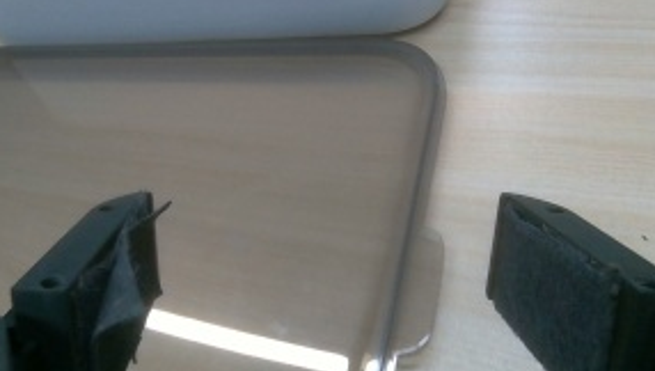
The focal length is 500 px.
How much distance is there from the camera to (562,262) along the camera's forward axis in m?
0.082

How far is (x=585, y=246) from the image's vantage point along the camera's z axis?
79 mm

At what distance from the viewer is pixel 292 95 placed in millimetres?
232

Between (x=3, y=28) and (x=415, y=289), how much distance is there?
30.7 cm

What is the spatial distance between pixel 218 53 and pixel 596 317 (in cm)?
23.1

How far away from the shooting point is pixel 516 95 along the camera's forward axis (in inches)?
8.14

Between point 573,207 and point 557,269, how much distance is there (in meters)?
0.098

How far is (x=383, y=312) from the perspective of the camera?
6.30 inches

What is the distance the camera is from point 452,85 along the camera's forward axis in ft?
0.712

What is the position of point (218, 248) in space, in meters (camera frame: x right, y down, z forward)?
(-0.041, 0.024, 0.185)

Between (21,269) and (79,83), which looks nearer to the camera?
(21,269)

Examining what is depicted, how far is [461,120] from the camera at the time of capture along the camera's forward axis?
20.4 centimetres

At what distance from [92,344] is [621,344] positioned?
0.073 metres

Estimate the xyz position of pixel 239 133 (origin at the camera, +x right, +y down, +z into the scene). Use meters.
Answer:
(-0.040, -0.023, 0.223)

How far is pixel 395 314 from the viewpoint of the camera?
15.9cm

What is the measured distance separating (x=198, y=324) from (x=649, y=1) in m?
0.229

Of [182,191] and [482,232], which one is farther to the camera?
[182,191]

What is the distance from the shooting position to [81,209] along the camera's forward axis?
0.694 ft

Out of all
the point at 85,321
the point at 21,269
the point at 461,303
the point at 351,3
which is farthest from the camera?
the point at 351,3

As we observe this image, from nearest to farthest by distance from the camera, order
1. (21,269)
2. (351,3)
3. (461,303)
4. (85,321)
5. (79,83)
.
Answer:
(85,321), (461,303), (21,269), (351,3), (79,83)

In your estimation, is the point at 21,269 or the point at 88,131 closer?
the point at 21,269

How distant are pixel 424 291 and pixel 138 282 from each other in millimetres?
102

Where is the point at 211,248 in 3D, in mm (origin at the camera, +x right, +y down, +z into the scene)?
(-44, 24, 186)
